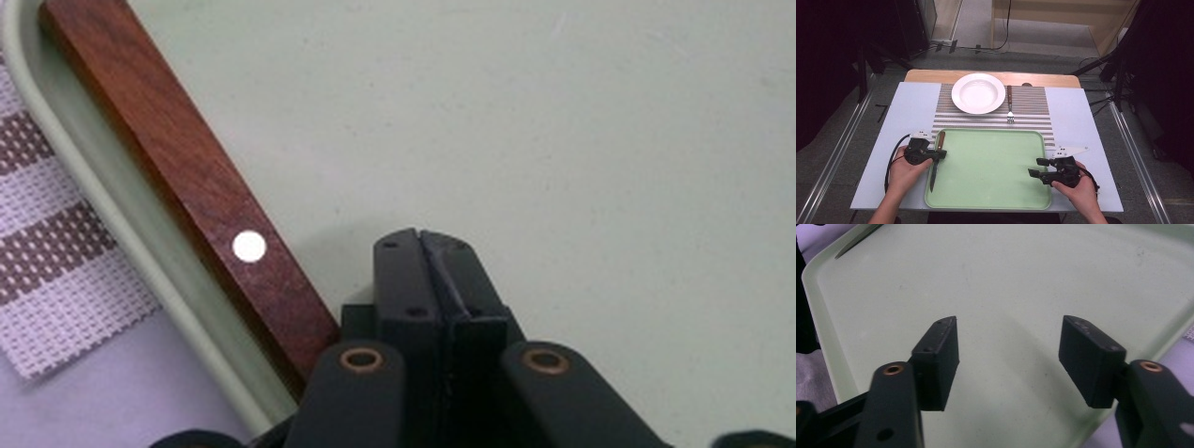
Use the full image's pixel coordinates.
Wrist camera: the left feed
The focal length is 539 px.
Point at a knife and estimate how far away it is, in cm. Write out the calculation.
Location: (198, 196)
Opposite edges: (167, 203), (228, 160)
Span in the image = sqrt((228 - 167)^2 + (203 - 160)^2) = 75 px
True span: about 1.4 cm
Distance = focal length * true span / span in the image = 539 * 1.4 / 75 = 10.1 cm
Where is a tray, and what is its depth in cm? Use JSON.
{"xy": [604, 132], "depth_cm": 15.1}
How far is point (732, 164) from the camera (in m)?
0.164
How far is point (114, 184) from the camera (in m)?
0.102
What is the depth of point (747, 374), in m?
0.137
